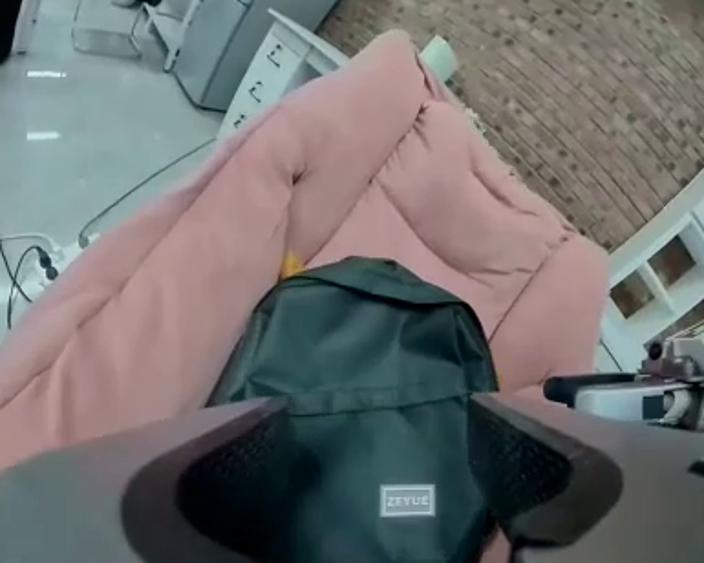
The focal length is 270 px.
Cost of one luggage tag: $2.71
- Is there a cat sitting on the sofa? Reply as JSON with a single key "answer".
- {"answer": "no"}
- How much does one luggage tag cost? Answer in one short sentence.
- One luggage tag costs $2.71.
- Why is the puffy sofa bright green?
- It's pink, not green.
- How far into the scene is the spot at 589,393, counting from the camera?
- Approximately 15.2 cm.
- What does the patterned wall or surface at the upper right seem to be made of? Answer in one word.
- Brick
